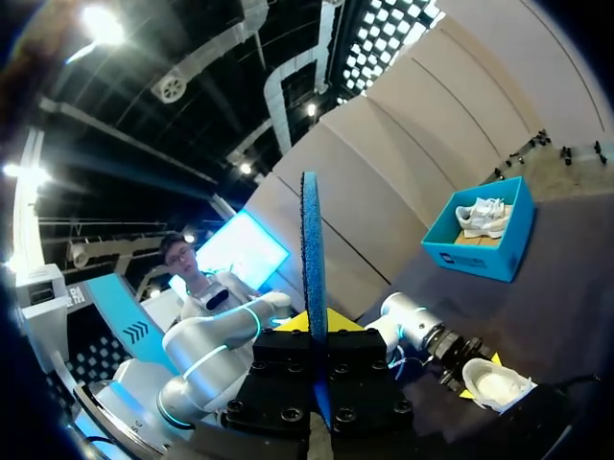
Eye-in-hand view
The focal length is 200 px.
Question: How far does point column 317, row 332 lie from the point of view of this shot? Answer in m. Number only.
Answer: 0.09

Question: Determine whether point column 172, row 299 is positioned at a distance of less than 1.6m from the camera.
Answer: no

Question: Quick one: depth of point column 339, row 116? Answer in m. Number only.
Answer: 1.75

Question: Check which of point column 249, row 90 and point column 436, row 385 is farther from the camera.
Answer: point column 249, row 90

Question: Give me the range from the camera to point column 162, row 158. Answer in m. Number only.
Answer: 3.52

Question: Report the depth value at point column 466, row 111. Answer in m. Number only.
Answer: 1.54

